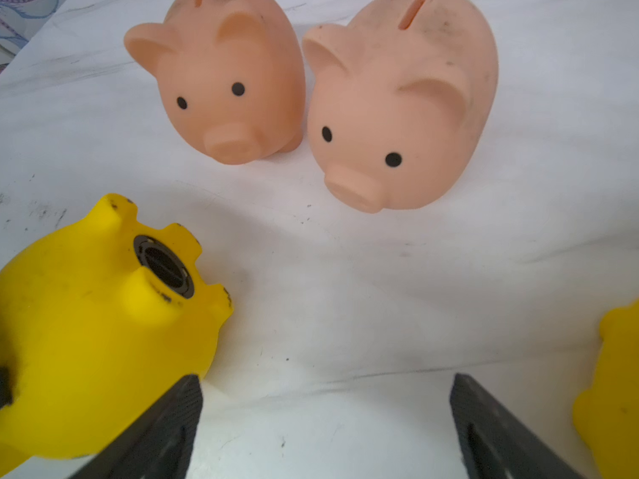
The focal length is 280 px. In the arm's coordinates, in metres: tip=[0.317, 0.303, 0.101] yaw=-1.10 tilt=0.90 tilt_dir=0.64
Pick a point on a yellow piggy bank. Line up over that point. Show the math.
Yellow piggy bank: at (94, 332)
Going straight down, the gripper lands at: (353, 382)
Gap right in the picture ~ -0.097 m
Gap up in the picture ~ 0.019 m
Picture right, in the arm's axes = (cos(yaw), sin(yaw)) = (cos(-1.10), sin(-1.10)) = (0.454, -0.891)
Picture up, in the arm's axes = (-sin(yaw), cos(yaw)) = (0.891, 0.454)
Move = gap right * picture right + gap up * picture up = -0.097 * (0.454, -0.891) + 0.019 * (0.891, 0.454) = (-0.027, 0.095) m
Target = tip + move = (0.317, 0.303) + (-0.027, 0.095) = (0.290, 0.398) m
Length of the move = sqrt((-0.027)**2 + 0.095**2) = 0.099 m
Already lined up (within 0.02 m)? 0.099 >= 0.02, so no
